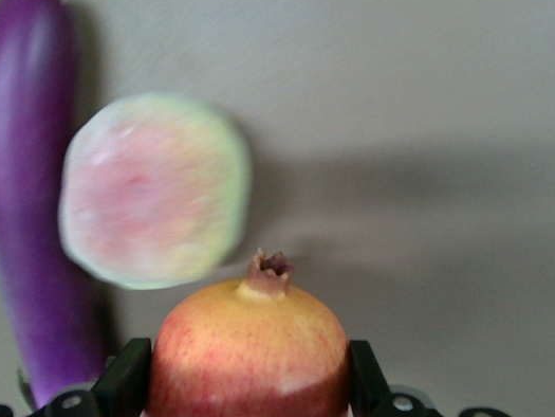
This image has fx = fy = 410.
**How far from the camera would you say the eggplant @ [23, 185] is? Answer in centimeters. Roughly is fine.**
It's 17 cm away.

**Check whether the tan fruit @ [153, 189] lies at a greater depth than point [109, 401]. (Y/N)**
Y

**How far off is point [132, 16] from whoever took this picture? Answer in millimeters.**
That's 192 mm.

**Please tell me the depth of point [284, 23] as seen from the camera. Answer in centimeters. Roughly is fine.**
Estimated at 19 cm.

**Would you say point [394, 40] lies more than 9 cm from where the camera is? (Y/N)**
Y

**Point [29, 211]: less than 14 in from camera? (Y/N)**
Y

